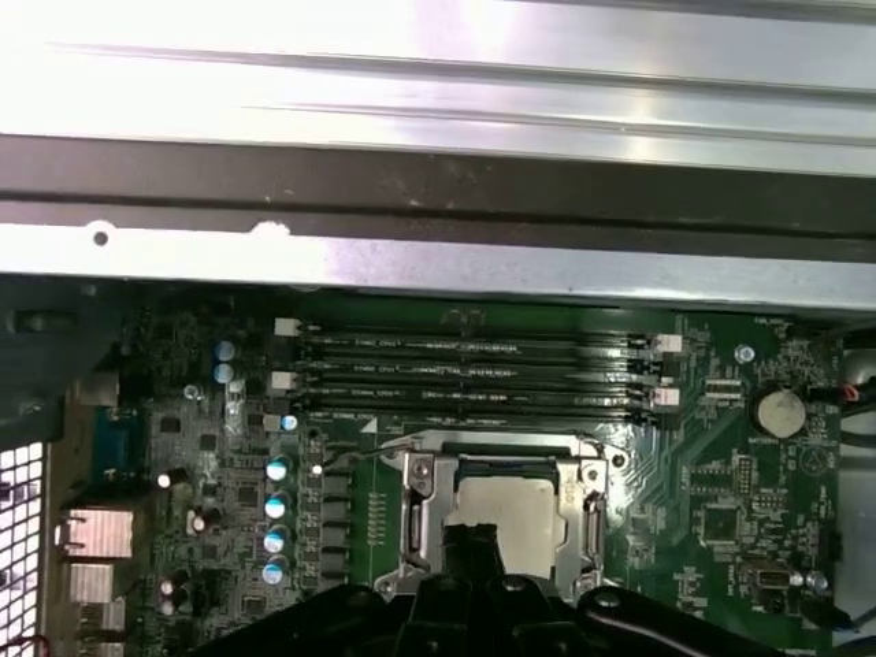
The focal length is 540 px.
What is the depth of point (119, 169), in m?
0.073
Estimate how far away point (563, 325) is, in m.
0.224
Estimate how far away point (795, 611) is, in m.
0.228
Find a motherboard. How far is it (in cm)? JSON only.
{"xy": [299, 437], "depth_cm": 22.3}
